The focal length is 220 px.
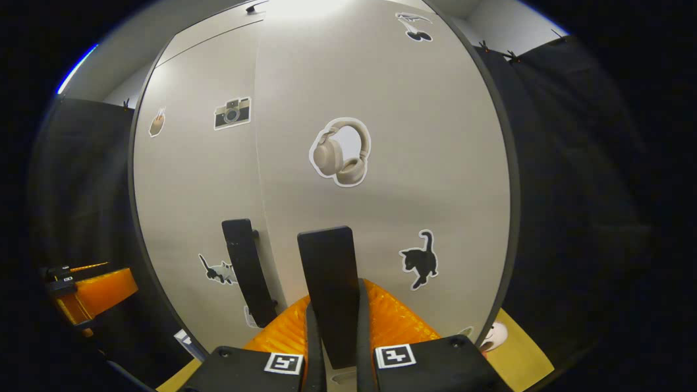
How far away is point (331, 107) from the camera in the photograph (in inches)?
6.17

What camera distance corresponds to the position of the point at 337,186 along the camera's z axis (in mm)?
162

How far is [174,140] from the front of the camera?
0.167 meters

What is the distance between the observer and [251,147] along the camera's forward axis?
168mm

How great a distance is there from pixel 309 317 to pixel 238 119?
0.624 feet

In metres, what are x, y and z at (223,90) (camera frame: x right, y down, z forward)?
(-0.126, -0.126, 0.166)

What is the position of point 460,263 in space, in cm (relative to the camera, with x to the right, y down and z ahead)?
(11.3, 7.5, 18.1)

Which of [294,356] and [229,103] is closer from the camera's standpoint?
[294,356]

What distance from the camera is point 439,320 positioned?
18.4 centimetres

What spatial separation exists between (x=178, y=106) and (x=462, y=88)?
30.9 cm

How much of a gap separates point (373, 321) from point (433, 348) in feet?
0.149

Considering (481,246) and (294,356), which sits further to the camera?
(481,246)

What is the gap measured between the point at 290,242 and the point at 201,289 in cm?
14.6

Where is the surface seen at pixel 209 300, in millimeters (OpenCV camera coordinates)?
(-159, 135, 176)

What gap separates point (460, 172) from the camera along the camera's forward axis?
0.172 m

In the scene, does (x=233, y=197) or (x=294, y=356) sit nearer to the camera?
(x=294, y=356)

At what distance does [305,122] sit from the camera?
15.7cm

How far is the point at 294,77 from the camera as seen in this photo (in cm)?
15.4

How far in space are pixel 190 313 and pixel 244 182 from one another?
221 millimetres

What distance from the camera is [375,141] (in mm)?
161

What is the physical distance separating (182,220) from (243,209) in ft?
0.269
